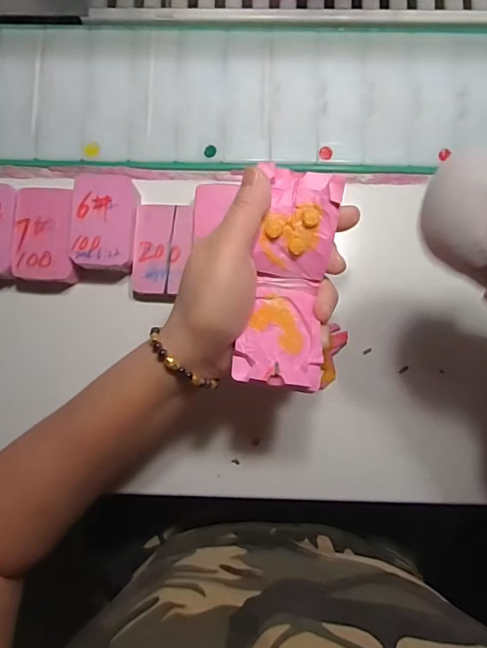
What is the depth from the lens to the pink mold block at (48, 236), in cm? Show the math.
Edge pixels: (44, 188), (44, 282)
Actual span across the view ≈ 7.4 cm
Span in pixels = 282 − 188 = 94 px
Focal length ≈ 450 px
Distance = focal length × actual span / span in pixels = 450 × 7.4 / 94 = 35.4 cm
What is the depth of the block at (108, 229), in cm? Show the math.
Edge pixels: (102, 174), (102, 270)
Actual span across the view ≈ 7.6 cm
Span in pixels = 270 − 174 = 96 px
Distance = focal length × actual span / span in pixels = 450 × 7.6 / 96 = 35.6 cm
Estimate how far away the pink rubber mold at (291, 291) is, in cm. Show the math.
Edge pixels: (303, 172), (275, 385)
Actual span across the view ≈ 13.4 cm
Span in pixels = √((303 − 275)² + (385 − 172)²) = 215 px
Distance = focal length × actual span / span in pixels = 450 × 13.4 / 215 = 28.0 cm
